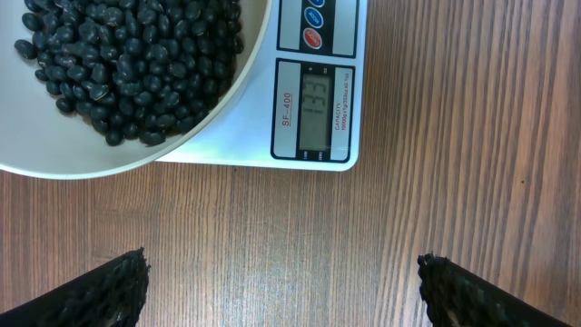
The segment joining the scale at pixel (289, 128) and the display at pixel (313, 142) has a length of 2 centimeters.
The image puts the white bowl at pixel (53, 148) at a depth of 14 centimeters.
At its longest, the display at pixel (313, 142) measures roughly 5 centimeters.
The display at pixel (313, 142) has a width of 2 centimeters.
The display at pixel (313, 142) appears at a camera distance of 20 centimeters.
